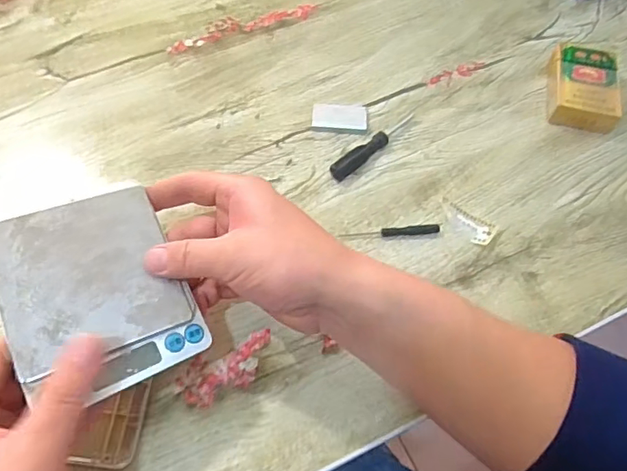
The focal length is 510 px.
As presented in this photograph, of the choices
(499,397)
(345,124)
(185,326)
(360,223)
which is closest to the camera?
(499,397)

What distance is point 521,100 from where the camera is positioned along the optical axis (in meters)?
0.49

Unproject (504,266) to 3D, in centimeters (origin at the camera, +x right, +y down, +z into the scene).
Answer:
(14.9, 2.4, 40.5)

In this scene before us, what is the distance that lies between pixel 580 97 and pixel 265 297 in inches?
14.29

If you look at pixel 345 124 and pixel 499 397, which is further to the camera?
pixel 345 124

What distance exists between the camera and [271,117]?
47.4 centimetres

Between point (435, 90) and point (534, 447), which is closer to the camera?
point (534, 447)

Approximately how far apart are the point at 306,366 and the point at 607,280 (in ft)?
0.80

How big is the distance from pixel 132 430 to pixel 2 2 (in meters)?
0.49

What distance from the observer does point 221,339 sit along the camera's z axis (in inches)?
14.37

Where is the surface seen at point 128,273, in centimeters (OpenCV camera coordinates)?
(-11.5, 2.4, 30.9)

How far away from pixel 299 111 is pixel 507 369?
0.981 feet

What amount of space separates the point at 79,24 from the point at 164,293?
375 millimetres

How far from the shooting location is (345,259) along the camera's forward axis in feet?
0.94

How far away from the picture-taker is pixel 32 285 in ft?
0.95

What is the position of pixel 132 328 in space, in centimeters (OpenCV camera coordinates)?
(-10.8, 5.5, 29.9)

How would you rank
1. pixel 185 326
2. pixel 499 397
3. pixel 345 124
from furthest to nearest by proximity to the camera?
1. pixel 345 124
2. pixel 185 326
3. pixel 499 397

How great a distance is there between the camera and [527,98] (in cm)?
49.5

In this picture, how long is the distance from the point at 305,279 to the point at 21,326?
6.39 inches

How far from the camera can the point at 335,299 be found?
0.930ft

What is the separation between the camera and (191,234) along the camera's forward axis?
33.8cm

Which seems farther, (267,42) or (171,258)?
(267,42)

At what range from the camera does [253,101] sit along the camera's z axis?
1.583 feet
